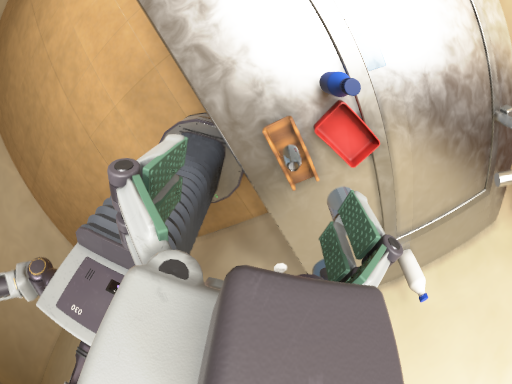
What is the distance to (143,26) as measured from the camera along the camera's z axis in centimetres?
90.4

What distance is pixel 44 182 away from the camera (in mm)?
1787

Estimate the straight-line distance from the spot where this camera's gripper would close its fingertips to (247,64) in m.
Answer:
0.335

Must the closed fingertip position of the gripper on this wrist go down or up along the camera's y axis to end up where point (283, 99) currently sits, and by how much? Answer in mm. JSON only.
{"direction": "up", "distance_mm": 194}

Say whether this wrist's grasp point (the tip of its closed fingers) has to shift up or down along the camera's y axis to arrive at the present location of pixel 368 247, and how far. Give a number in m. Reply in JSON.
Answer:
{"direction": "down", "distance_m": 0.029}

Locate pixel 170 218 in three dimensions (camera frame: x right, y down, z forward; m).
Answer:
(-0.257, 0.080, 0.561)

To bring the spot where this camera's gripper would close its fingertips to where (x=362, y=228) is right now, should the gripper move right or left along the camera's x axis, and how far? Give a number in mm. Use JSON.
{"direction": "right", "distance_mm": 58}

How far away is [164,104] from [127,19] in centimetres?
79.4

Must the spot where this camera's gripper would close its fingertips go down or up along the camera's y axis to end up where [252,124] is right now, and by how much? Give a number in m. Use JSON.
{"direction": "up", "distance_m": 0.148}

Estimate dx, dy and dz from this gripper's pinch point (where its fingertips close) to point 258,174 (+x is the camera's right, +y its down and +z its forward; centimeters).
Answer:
(0.2, -4.4, 35.0)

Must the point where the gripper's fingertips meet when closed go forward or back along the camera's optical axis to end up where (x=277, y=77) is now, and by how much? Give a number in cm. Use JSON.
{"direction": "forward", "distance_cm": 22.3}

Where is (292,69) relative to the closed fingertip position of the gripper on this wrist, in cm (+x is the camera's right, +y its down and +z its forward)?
(6.9, -24.8, 21.0)

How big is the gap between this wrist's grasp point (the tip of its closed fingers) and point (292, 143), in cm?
32.0

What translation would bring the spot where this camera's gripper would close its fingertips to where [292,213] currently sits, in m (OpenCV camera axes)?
(0.096, 0.058, 0.408)

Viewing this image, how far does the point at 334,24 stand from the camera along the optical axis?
272 millimetres

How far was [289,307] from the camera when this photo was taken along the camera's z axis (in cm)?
2.5

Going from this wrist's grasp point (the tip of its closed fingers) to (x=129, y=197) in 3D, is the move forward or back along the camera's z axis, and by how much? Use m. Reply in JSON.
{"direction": "back", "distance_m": 0.069}

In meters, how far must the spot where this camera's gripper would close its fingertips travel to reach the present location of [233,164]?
1.074

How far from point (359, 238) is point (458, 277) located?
100.8 centimetres

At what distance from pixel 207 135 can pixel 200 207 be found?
0.473 metres
